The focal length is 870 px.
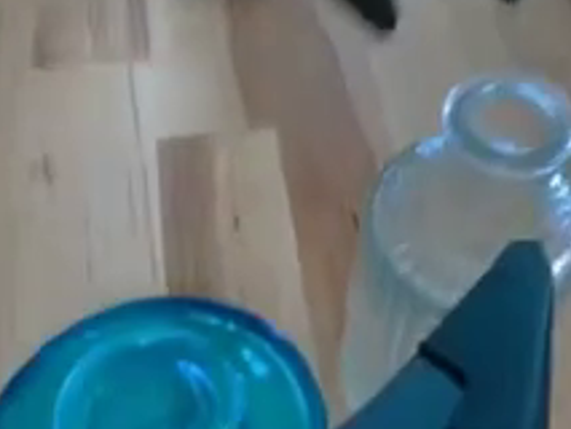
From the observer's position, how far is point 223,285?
1.014ft

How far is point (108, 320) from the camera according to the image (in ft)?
0.68

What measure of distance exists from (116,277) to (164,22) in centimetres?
12.4

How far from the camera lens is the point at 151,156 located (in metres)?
0.34

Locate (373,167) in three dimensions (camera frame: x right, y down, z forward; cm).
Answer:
(3.5, -1.8, 34.0)

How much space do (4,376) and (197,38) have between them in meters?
0.16

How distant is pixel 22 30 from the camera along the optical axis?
37.6 centimetres

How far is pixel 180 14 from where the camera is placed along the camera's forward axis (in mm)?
385

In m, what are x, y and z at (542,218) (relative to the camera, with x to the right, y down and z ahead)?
(0.057, 0.001, 0.186)

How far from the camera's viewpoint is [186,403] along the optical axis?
0.619ft

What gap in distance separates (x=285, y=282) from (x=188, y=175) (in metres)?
0.06

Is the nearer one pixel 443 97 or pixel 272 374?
pixel 272 374

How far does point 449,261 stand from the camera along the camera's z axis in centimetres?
19.5

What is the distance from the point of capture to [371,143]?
0.35 meters

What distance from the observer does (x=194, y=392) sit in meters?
0.19

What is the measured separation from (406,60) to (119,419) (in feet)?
0.76

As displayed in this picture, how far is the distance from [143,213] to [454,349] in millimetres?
260

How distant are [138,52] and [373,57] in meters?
0.10

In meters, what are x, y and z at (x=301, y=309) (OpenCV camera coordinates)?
(0.007, 0.032, 0.304)
